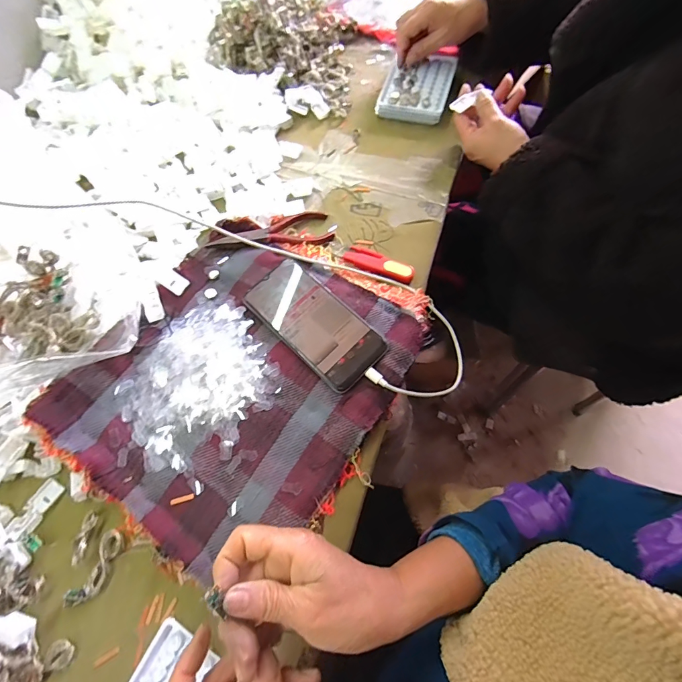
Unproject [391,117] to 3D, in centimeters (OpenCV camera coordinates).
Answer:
(7.4, -32.9, 57.2)

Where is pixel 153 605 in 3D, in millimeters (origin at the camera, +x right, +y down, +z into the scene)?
(-164, 231, 338)

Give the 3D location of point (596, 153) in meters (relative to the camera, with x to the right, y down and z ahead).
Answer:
(0.279, -0.205, 0.422)

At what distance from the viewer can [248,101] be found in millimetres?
558

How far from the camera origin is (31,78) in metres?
0.580

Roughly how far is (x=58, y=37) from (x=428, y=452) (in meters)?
1.139

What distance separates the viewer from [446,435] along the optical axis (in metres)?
1.104

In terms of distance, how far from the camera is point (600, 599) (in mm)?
196

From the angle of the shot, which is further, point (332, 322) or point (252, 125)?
point (252, 125)

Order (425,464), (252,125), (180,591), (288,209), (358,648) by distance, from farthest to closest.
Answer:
(425,464) → (252,125) → (288,209) → (180,591) → (358,648)

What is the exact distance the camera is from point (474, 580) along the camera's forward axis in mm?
285

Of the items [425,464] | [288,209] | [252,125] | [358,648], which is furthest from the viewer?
[425,464]

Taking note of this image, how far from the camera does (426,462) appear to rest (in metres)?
1.075

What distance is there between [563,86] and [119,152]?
23.70 inches

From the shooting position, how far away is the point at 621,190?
40.5cm

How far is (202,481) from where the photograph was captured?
36.2 cm

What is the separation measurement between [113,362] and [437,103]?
0.542 metres

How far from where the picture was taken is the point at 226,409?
384 mm

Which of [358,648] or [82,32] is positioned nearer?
[358,648]

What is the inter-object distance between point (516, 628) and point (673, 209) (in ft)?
1.283

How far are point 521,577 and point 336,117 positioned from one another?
59.9 cm

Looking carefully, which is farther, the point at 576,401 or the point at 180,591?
the point at 576,401

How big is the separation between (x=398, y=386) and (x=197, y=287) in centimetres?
25.5
